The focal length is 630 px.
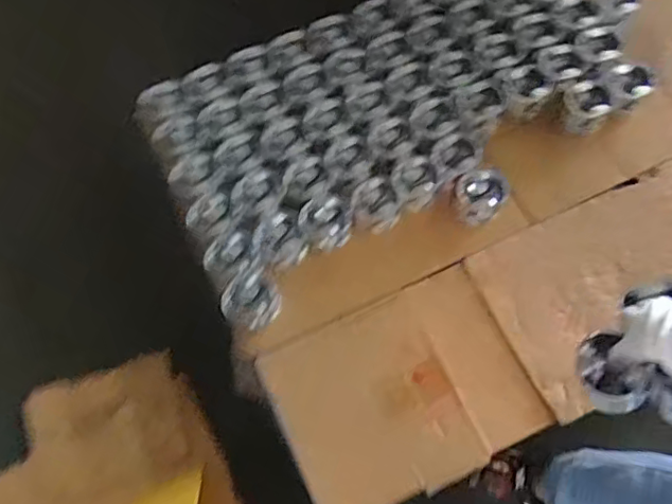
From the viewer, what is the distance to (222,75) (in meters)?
1.14

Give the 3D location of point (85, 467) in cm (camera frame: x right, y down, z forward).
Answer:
(-43.1, 37.1, 108.1)

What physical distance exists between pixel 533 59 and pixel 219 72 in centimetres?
56.4

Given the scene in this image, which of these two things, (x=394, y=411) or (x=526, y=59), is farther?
(x=526, y=59)

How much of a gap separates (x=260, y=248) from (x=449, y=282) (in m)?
0.32

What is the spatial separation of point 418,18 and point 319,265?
505 millimetres

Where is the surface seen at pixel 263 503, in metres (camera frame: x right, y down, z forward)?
(-0.129, 0.446, 1.114)

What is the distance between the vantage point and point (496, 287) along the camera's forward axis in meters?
1.04

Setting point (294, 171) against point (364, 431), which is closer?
point (364, 431)

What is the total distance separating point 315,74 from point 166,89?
271mm

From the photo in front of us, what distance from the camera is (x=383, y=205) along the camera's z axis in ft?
3.46

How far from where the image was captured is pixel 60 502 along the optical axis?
106.2cm

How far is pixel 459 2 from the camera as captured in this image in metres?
1.17

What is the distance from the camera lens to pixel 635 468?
0.76m

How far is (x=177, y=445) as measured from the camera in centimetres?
111.5

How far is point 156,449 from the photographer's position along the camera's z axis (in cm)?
111.0

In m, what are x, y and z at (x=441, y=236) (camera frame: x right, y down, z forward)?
(0.178, -0.026, 1.060)

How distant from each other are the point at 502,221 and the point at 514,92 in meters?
0.24

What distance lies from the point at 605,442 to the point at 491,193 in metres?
0.43

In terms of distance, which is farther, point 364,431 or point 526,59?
point 526,59

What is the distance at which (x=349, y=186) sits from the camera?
107.0 cm
